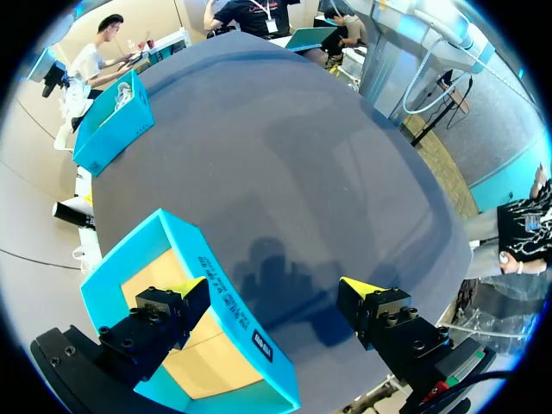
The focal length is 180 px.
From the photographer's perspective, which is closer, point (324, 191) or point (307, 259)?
point (307, 259)

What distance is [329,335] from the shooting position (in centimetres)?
30.2

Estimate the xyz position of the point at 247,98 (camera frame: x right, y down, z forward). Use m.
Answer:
(-0.080, -0.341, 0.475)

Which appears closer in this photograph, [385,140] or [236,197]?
[236,197]

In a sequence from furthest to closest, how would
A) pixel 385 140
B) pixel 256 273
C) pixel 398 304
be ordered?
1. pixel 385 140
2. pixel 256 273
3. pixel 398 304

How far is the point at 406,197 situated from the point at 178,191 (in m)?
0.57

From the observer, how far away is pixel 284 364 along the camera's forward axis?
244 millimetres

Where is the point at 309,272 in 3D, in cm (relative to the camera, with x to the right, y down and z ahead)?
(6.9, 12.1, 34.2)

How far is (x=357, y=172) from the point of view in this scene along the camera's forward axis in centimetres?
40.3

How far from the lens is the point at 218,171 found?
403 mm

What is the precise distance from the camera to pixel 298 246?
356 millimetres

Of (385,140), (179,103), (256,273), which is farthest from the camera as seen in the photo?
(179,103)

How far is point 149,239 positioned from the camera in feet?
0.85

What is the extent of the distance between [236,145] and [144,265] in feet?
1.19

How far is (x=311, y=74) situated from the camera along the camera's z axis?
518 mm

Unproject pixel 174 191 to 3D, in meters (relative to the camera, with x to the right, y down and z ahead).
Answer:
(-0.239, -0.046, 0.391)

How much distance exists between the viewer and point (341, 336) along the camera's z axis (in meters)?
0.30

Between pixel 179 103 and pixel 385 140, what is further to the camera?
pixel 179 103

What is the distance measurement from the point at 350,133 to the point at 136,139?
0.67m

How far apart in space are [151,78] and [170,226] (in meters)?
0.89

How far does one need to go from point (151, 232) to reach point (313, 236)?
0.994 feet

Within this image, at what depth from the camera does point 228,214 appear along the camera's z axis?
0.38 m

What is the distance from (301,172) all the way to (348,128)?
0.21m
